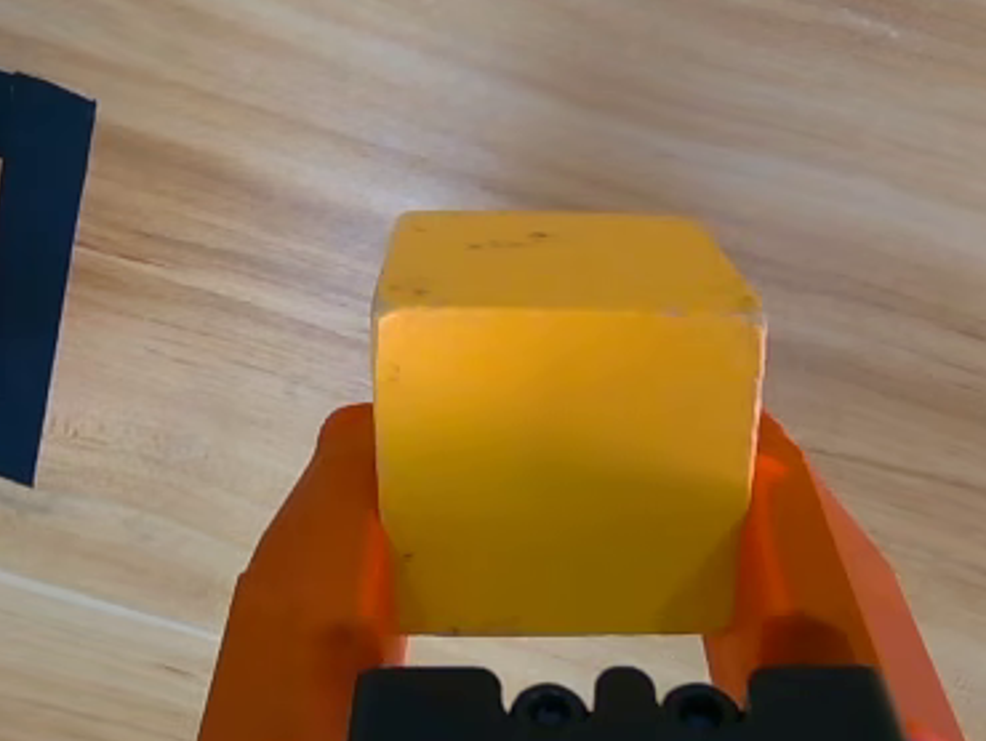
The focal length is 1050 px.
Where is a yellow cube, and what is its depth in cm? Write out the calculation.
Position in the image: (568, 358)
Endpoints: (377, 423), (755, 423)
Size in the image = 755 − 377 = 378 px
Real size ≈ 4.1 cm
Depth = focal length × real size / size in the image = 1050 × 4.1 / 378 = 11.4 cm
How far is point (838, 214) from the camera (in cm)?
23.7
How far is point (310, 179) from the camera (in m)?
0.243
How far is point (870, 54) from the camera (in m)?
0.226
